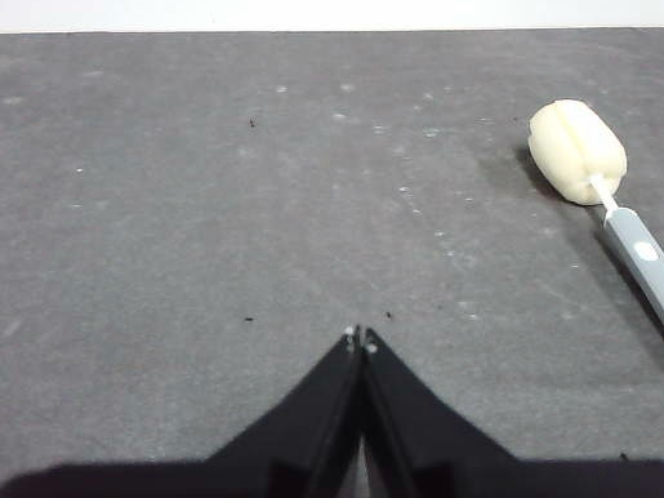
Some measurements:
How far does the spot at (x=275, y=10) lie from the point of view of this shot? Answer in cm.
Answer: 70.3 cm from the camera.
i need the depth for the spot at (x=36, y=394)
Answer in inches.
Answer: The depth is 10.5 in.
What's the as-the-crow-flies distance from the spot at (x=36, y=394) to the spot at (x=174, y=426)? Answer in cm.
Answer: About 6.6 cm.
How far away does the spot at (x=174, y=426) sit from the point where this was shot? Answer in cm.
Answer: It's about 25.1 cm away.
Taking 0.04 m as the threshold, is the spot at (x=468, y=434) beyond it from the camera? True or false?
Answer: True.
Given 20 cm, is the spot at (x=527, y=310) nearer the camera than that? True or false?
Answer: False.
